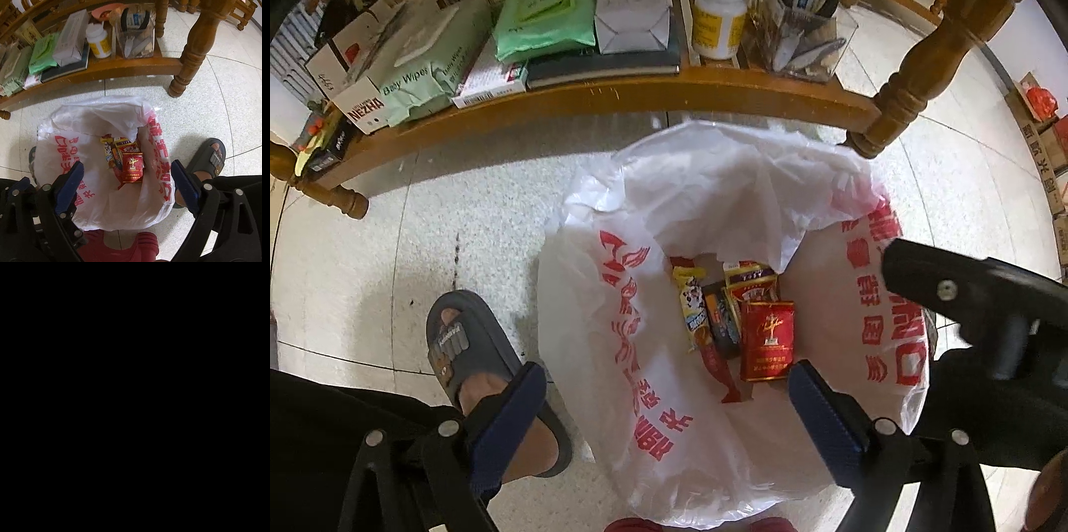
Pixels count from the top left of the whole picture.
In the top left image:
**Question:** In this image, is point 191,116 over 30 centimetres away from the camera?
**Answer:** Yes.

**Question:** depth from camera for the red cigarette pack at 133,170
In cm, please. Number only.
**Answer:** 32.8

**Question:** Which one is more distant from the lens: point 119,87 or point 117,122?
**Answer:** point 119,87

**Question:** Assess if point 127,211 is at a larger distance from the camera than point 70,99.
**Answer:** No.

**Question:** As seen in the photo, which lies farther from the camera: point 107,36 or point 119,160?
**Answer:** point 119,160

